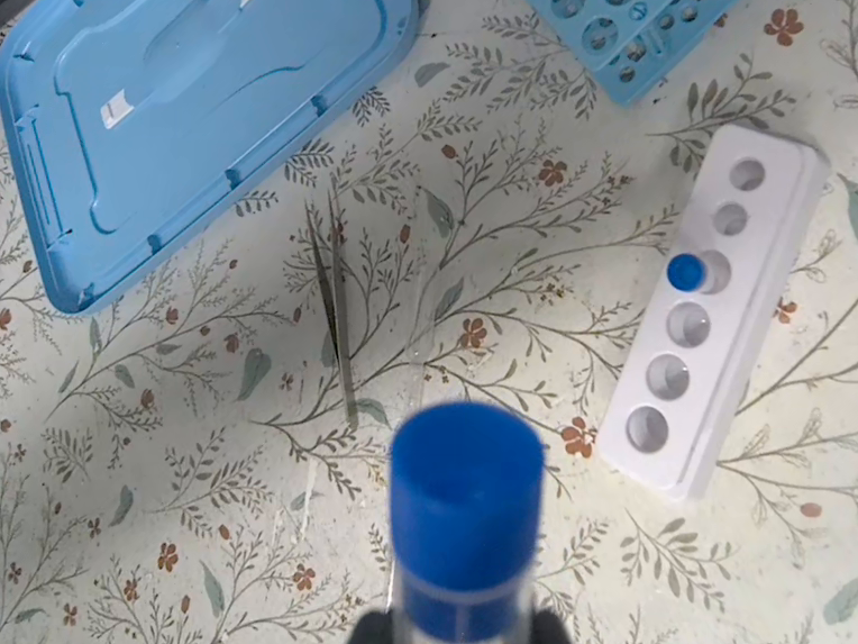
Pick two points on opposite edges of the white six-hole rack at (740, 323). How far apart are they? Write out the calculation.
True span ≈ 14.2 cm
Opposite edges: (642, 484), (778, 136)
Span in the image = √((778 − 642)² + (484 − 136)²) = 374 px
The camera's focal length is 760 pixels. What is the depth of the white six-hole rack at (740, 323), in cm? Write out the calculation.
Depth = focal length × true span ÷ span in the image = 760 × 14.2 ÷ 374 = 28.9 cm
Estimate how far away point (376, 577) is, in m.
0.405
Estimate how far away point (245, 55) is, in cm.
50.2
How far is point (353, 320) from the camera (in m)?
0.438
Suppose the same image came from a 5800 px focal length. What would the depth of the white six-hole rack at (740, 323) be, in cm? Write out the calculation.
Depth = focal length × true span ÷ span in the image = 5800 × 14.2 ÷ 374 = 220.2 cm
